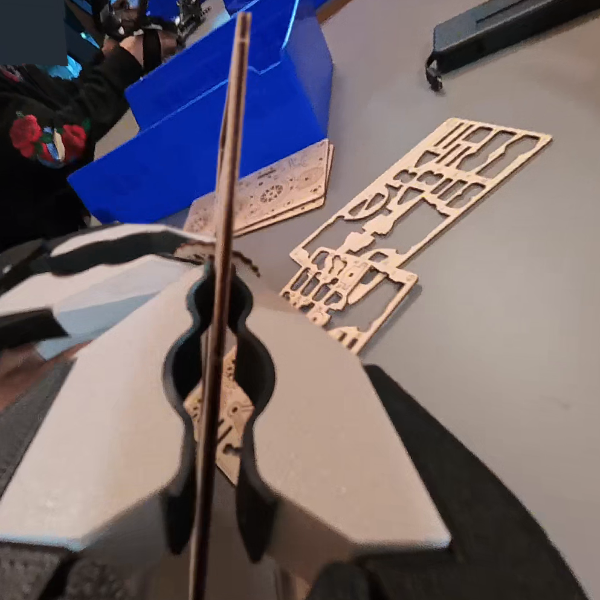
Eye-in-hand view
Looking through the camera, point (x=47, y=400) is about 7.8 cm away.
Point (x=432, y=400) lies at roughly 25.9 cm from the camera.
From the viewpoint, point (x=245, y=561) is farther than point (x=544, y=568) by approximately 17.7 cm.
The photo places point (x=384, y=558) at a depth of 6.4 cm.
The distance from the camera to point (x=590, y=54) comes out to 38.4 cm.
